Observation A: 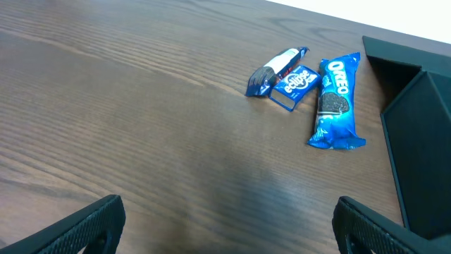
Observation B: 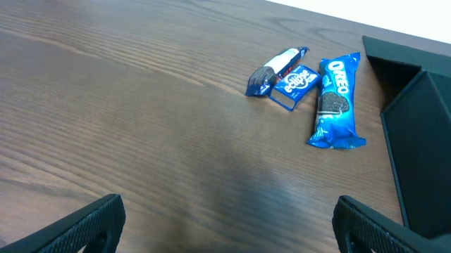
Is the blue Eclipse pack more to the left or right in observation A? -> right
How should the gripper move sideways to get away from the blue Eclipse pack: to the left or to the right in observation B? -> left
